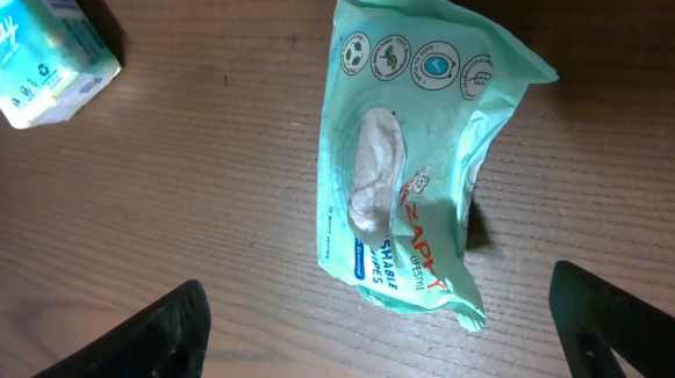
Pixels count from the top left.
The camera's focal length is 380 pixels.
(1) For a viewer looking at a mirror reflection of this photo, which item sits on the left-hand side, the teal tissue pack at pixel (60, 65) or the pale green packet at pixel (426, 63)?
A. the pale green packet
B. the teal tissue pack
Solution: A
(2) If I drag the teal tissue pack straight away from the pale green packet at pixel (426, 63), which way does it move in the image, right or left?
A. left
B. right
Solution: A
